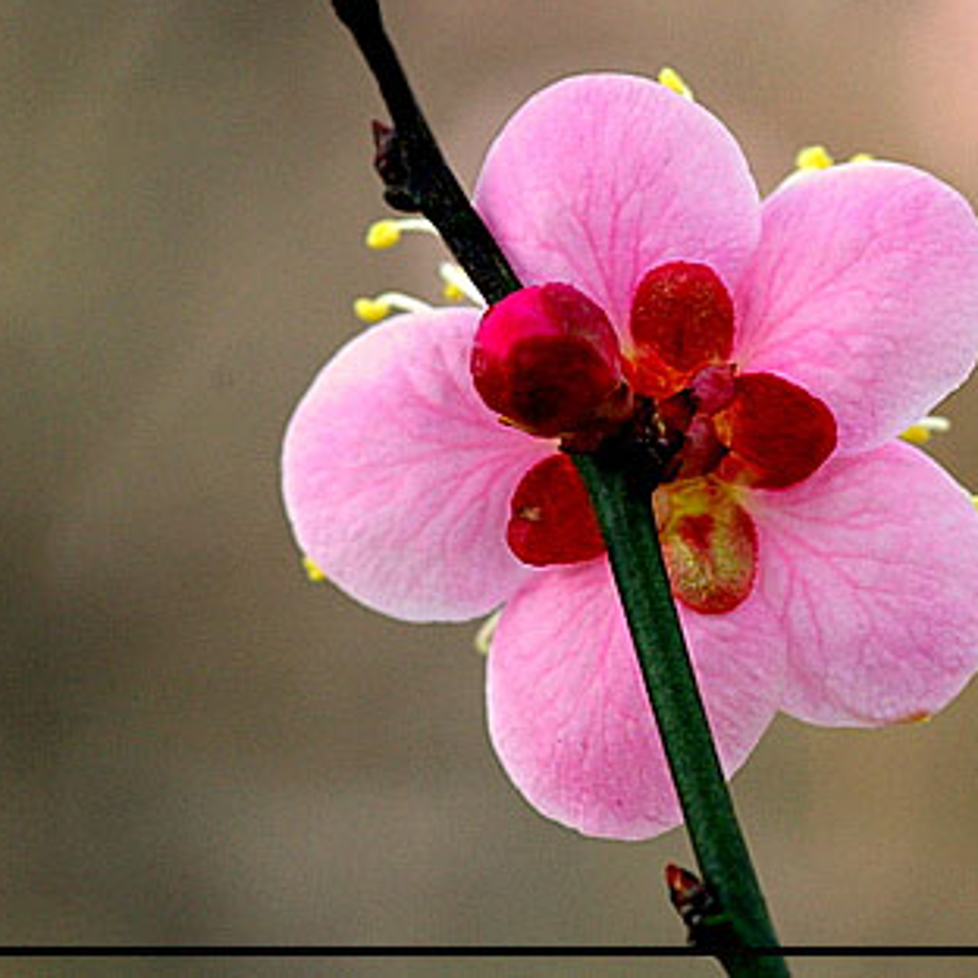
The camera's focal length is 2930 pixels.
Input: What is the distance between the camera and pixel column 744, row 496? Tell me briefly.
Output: 10.1 cm from the camera.
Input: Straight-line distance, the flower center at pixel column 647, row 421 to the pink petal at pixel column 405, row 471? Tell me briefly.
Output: Roughly 0.9 cm in a straight line.
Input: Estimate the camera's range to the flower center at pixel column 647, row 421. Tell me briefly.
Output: The flower center at pixel column 647, row 421 sits about 9.7 cm away.
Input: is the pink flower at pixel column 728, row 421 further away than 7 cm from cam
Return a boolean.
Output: true
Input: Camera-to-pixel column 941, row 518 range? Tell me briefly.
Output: About 9.8 cm from the camera.
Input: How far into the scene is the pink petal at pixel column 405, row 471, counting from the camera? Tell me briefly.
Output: Looks like 10.0 cm.
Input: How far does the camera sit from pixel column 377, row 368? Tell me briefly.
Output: I'd estimate 9.9 cm.
